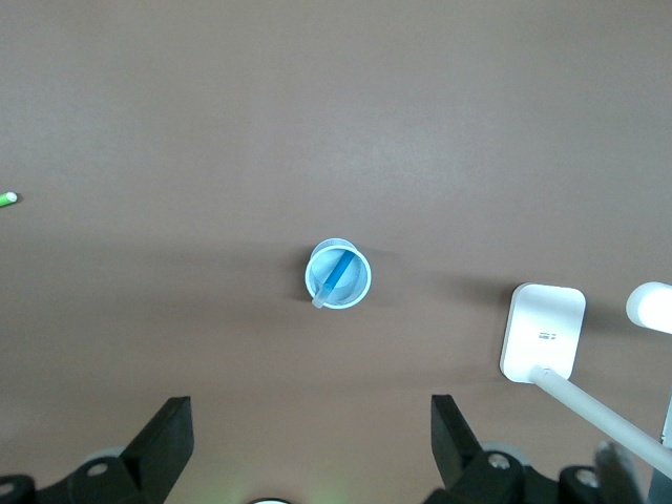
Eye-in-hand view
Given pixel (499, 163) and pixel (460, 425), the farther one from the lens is pixel (499, 163).
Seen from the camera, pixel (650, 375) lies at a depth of 0.70 metres.
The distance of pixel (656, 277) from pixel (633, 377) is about 0.18 metres.
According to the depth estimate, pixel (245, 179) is 0.63 metres from the camera.
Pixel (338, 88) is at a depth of 0.62 metres.
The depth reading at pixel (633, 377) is 0.70 metres.
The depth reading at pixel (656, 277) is 0.68 metres.
